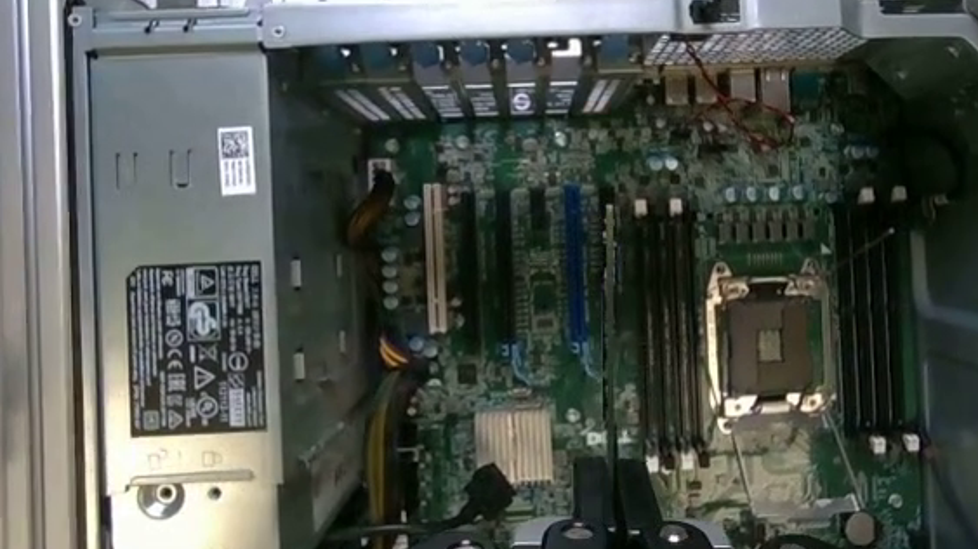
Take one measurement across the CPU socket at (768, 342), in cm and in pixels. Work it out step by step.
Physical size: about 8.1 cm
Endpoints: (764, 277), (773, 412)
Size in pixels = sqrt((773 - 764)^2 + (412 - 277)^2) = 135 px
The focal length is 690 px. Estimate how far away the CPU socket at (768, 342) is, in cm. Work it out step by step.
Depth = focal length * physical size / size in pixels = 690 * 8.1 / 135 = 41.4 cm
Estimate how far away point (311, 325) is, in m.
0.299
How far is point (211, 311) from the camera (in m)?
0.256
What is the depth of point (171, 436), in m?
0.253
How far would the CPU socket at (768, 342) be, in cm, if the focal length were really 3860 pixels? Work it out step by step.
Depth = focal length * physical size / size in pixels = 3860 * 8.1 / 135 = 231.6 cm
